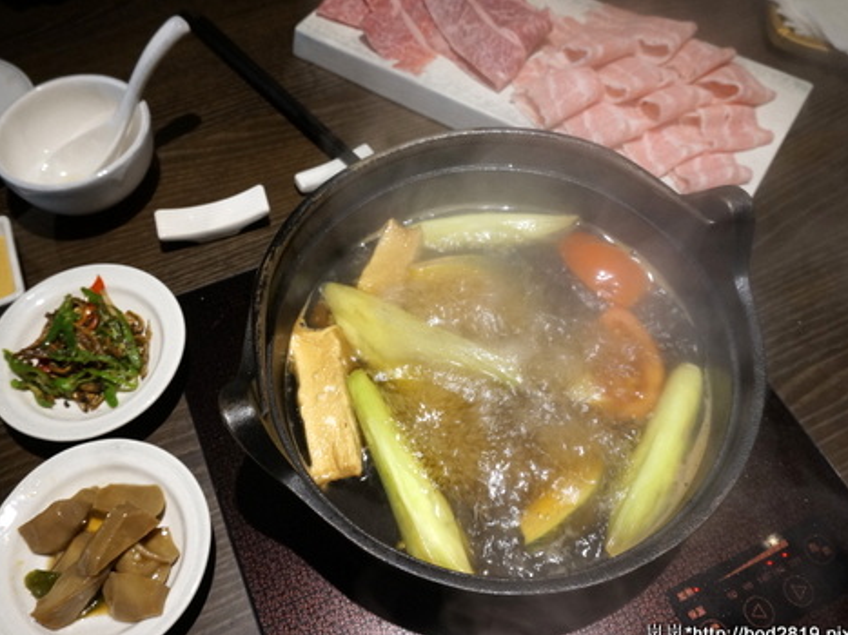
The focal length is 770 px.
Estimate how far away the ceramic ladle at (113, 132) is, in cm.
54.8
